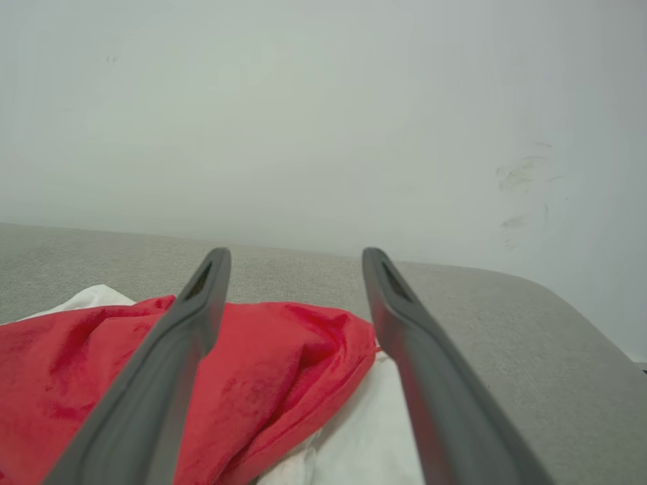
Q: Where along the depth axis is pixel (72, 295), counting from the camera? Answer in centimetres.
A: Roughly 31.0cm.
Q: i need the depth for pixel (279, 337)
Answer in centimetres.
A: Roughly 21.9cm.
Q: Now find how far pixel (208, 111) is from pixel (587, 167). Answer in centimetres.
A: Roughly 67.7cm.
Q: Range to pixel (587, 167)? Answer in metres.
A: Roughly 0.607m.
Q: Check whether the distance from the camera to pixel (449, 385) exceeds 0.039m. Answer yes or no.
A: Yes.
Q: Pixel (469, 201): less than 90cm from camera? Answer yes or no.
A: Yes.
